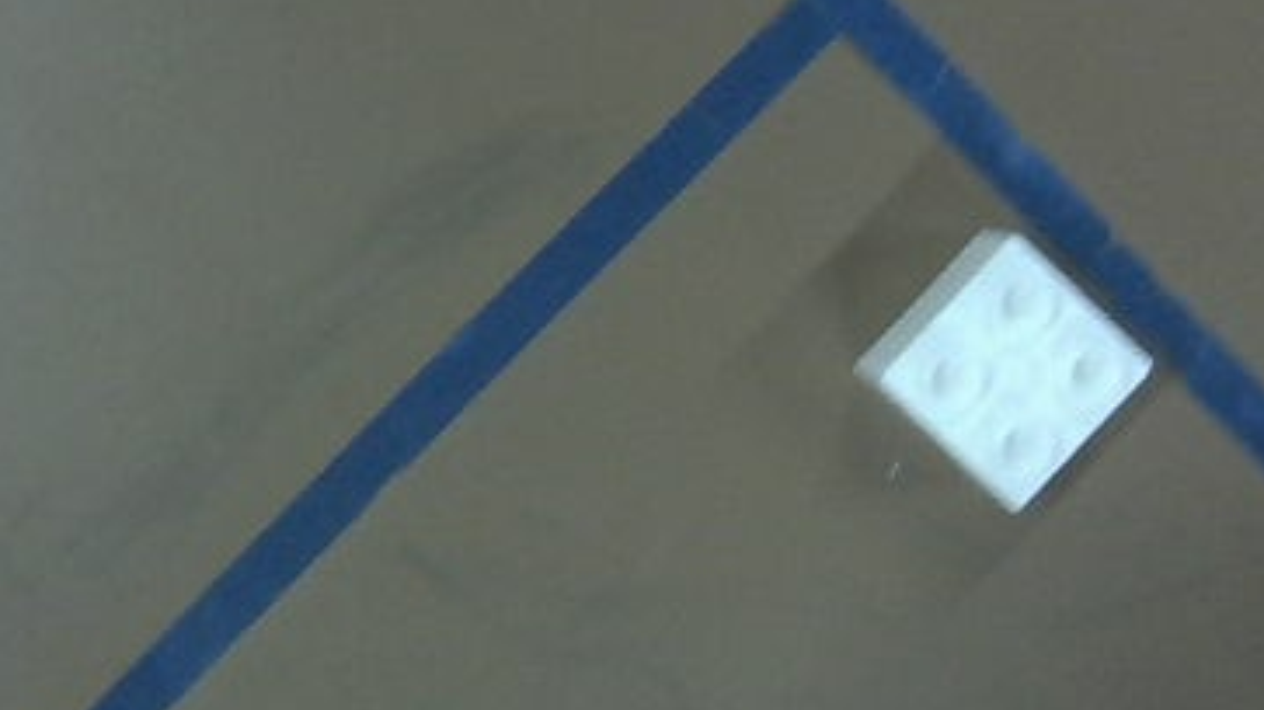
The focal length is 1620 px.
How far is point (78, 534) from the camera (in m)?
0.280
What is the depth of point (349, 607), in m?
0.282
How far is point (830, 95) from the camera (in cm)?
27.8
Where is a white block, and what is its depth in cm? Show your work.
Position in the image: (1001, 363)
Endpoints: (927, 292), (1084, 441)
Apparent size = sqrt((1084 - 927)^2 + (441 - 292)^2) = 216 px
Actual size: about 3.4 cm
Depth = focal length * actual size / apparent size = 1620 * 3.4 / 216 = 25.5 cm
